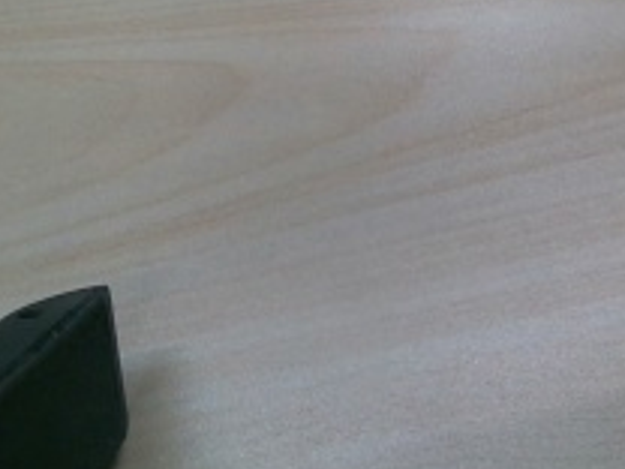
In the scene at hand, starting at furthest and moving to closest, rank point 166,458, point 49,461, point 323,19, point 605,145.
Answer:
point 323,19
point 605,145
point 166,458
point 49,461

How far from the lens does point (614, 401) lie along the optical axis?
96mm

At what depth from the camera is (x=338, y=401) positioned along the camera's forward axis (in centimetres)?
10.0

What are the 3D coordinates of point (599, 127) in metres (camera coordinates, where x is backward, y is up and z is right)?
(-0.121, 0.020, 0.055)

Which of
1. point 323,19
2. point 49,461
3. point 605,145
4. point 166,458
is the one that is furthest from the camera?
point 323,19

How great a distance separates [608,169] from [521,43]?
0.034 meters

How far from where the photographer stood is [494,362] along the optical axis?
0.101 meters

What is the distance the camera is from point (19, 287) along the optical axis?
0.114 m

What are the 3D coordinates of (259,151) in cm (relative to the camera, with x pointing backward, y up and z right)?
(-12.4, 1.5, -0.9)

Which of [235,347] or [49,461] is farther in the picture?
[235,347]

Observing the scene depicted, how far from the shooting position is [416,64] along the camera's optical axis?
5.20 inches

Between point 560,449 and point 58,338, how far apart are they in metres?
0.071

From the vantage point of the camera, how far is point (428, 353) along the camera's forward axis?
0.103 m

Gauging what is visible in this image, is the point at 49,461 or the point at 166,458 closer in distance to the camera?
the point at 49,461

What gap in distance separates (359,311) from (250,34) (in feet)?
0.216

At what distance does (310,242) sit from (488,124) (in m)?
0.042

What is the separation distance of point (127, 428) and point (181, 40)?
0.080 metres

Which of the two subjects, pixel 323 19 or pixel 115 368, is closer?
pixel 115 368

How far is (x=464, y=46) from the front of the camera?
134 millimetres

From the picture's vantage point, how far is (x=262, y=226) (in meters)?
0.117

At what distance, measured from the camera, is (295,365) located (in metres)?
0.104

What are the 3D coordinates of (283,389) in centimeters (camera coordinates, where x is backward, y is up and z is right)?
(-10.2, -2.4, -0.4)
